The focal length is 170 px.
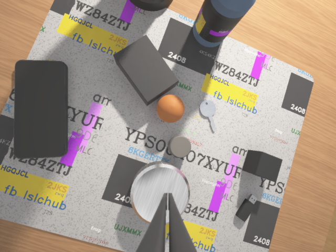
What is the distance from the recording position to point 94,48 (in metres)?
0.27

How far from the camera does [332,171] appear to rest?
322 millimetres

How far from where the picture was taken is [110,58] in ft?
0.88

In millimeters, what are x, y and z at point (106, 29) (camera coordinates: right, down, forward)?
(-98, -155, 271)

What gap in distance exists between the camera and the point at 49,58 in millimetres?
256

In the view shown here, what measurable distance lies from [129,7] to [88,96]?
16.2 centimetres

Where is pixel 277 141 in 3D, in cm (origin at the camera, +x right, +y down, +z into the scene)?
(19.8, 2.7, 30.6)

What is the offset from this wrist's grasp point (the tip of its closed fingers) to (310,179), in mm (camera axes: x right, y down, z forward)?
(265, 32, 147)

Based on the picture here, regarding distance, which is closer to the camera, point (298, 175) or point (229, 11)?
point (229, 11)

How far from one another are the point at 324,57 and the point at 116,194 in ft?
1.52

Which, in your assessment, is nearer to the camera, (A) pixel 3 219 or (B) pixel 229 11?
(B) pixel 229 11

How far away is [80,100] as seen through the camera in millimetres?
260

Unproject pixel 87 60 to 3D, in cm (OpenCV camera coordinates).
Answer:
(-12.5, -10.3, 26.4)

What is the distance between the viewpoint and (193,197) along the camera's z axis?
0.28m

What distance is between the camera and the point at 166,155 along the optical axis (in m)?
0.27

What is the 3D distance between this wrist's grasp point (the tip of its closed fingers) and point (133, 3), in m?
0.30

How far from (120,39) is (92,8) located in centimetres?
6.5

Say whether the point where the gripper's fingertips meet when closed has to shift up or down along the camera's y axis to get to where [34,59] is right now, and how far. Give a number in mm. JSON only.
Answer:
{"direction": "up", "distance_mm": 167}

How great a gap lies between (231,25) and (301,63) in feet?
0.62

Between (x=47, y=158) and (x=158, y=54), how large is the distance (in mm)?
224

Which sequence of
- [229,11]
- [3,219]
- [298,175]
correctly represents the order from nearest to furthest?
1. [229,11]
2. [3,219]
3. [298,175]

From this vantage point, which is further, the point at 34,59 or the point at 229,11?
the point at 34,59

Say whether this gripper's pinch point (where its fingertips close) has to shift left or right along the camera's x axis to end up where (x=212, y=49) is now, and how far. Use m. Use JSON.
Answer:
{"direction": "right", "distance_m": 0.078}

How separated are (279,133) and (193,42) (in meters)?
0.23

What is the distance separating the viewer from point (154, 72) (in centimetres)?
24.7

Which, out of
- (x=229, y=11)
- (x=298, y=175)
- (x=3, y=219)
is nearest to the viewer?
(x=229, y=11)

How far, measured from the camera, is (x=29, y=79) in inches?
9.56
